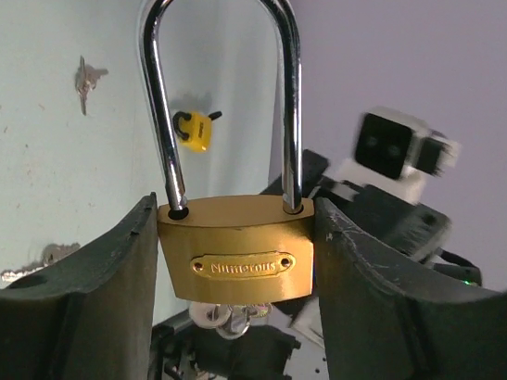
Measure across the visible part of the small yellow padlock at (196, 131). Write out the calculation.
True size: about 5.2 cm
Endpoints: (196, 111), (196, 151)
Size in pixels = 151 - 111 = 40 px
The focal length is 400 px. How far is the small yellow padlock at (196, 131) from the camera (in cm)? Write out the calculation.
Distance = focal length * true size / size in pixels = 400 * 5.2 / 40 = 52.0 cm
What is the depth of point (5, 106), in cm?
30.4
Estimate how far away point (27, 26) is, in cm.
31.6
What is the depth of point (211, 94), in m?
0.595
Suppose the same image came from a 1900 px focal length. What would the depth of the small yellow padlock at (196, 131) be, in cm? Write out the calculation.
Distance = focal length * true size / size in pixels = 1900 * 5.2 / 40 = 247.0 cm
